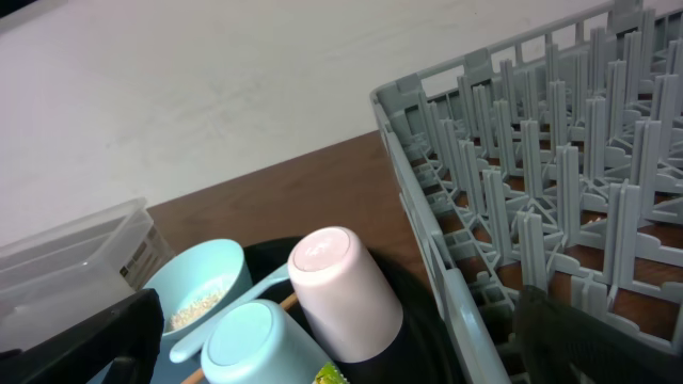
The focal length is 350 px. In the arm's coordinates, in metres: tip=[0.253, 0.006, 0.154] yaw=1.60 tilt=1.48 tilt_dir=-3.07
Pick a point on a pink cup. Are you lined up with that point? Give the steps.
Pink cup: pixel (352, 307)
Going straight down, the gripper lands: below the picture
Error right in the picture ≈ -0.033 m
Error up in the picture ≈ 0.103 m
Picture right, in the arm's axes = (cos(yaw), sin(yaw)) = (cos(1.60), sin(1.60)) = (-0.029, 1.000)
Picture up, in the arm's axes = (-sin(yaw), cos(yaw)) = (-1.000, -0.029)
Move = error right × picture right + error up × picture up = -0.033 × (-0.029, 1.000) + 0.103 × (-1.000, -0.029) = (-0.102, -0.036) m
Target = tip + move = (0.253, 0.006) + (-0.102, -0.036) = (0.151, -0.030) m
Distance to move = √((-0.102)² + (-0.036)²) = 0.108 m
Lined up (within 0.02 m)? 0.108 ≥ 0.02, so no
